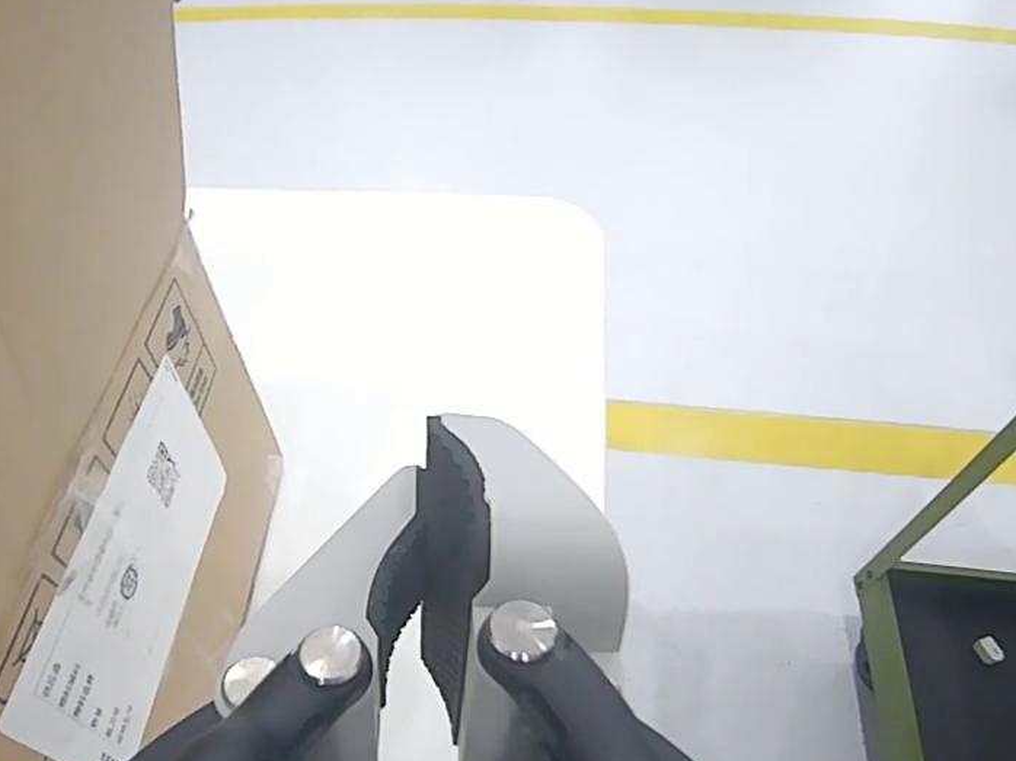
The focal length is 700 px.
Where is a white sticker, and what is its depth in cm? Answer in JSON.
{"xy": [82, 697], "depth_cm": 21.1}
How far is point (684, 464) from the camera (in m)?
1.09
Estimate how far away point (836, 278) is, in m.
1.30
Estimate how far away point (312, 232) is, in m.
0.49
